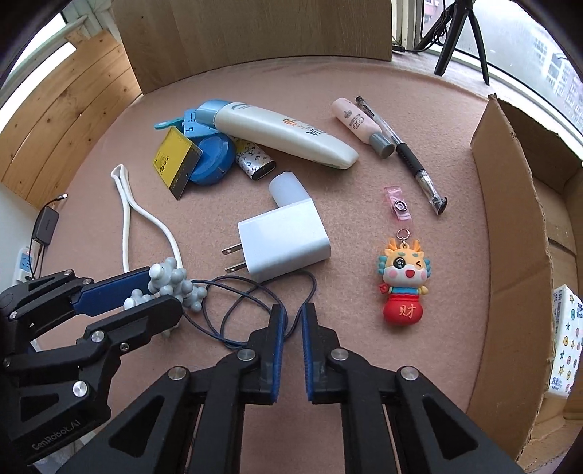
nearest to cam (pixel (364, 156)|pixel (430, 326)): Pixel (430, 326)
nearest to cam (pixel (454, 158)|pixel (329, 66)): Pixel (454, 158)
nearest to cam (pixel (385, 201)|pixel (156, 227)): Pixel (385, 201)
pixel (192, 225) depth: 6.5 inches
